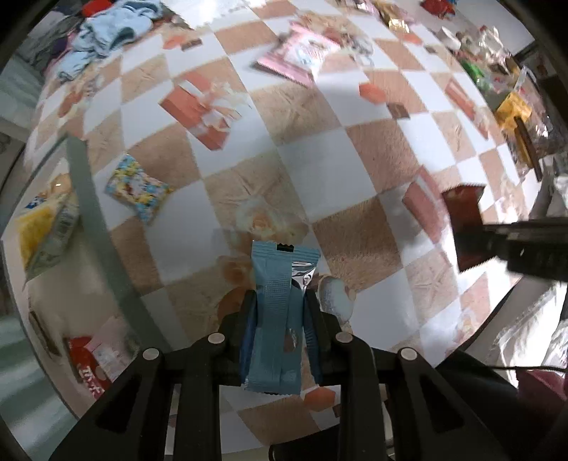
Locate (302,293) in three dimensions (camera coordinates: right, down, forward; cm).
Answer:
(1.3, 2.8, 11.9)

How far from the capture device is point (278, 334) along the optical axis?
10.9 cm

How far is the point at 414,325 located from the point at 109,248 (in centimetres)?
27.7

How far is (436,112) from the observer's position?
6.63 inches

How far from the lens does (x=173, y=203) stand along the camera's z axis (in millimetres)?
153

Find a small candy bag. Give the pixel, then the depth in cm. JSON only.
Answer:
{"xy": [136, 187], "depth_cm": 14.1}

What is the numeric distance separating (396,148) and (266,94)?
0.410 ft

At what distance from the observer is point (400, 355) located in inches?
2.53

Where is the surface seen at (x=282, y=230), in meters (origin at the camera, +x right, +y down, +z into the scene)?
(0.002, -0.008, 0.158)

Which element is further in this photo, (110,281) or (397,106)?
(397,106)

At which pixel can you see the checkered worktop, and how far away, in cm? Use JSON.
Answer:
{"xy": [319, 170], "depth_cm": 16.0}

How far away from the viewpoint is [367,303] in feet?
0.524

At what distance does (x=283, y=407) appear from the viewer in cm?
15.3

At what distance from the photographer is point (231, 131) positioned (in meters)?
0.157

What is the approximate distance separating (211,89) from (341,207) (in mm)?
157

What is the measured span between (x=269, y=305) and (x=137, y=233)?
0.122 m

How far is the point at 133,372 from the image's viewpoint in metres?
0.054

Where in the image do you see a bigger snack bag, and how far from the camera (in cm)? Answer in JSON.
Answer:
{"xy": [296, 59], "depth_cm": 14.6}
